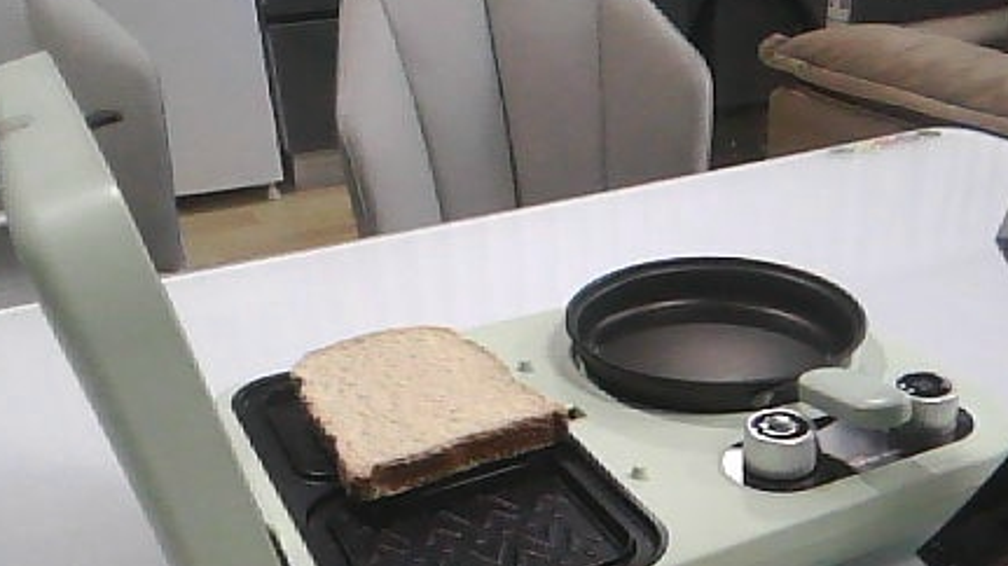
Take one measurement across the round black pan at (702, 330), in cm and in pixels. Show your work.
True size ≈ 15.7 cm
Edge pixels: (569, 334), (864, 334)
Size in pixels = 864 - 569 = 295 px
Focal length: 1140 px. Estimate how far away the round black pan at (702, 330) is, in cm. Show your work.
Distance from the camera = focal length × true size / size in pixels = 1140 × 15.7 / 295 = 60.7 cm
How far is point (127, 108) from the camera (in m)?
1.59
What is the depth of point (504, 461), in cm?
53.4
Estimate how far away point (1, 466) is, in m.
0.65
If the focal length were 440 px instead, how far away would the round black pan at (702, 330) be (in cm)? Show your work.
Distance from the camera = focal length × true size / size in pixels = 440 × 15.7 / 295 = 23.4 cm
